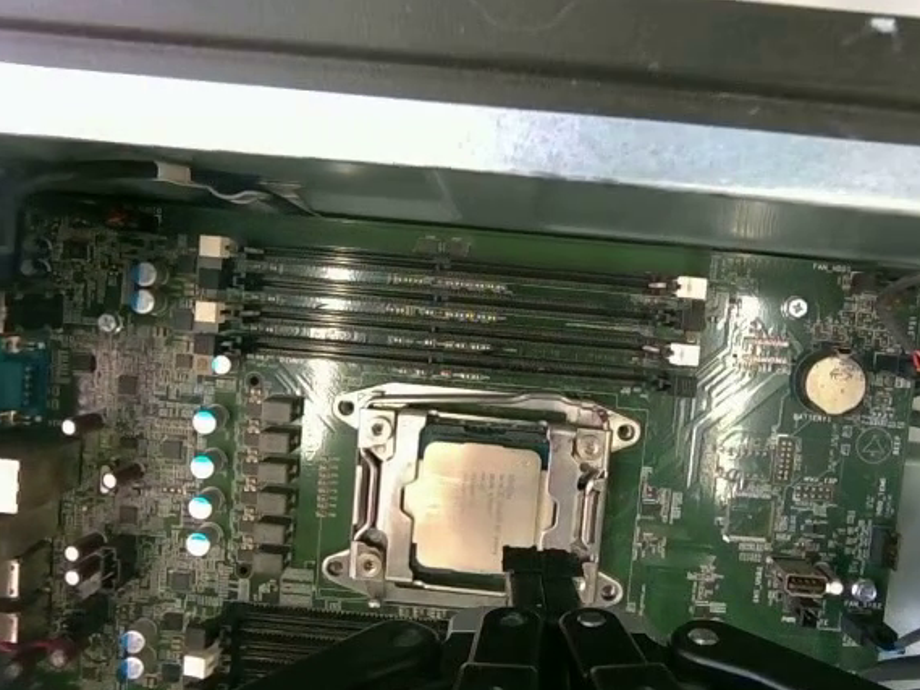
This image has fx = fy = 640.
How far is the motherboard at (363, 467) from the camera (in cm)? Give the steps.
Actual size ≈ 28.6 cm
Edge pixels: (53, 452), (898, 494)
Size in the image = √((898 − 53)² + (494 − 452)²) = 846 px
Distance = focal length × actual size / size in the image = 640 × 28.6 / 846 = 21.6 cm
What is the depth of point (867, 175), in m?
0.064
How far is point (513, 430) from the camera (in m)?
0.213
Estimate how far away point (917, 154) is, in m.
0.064
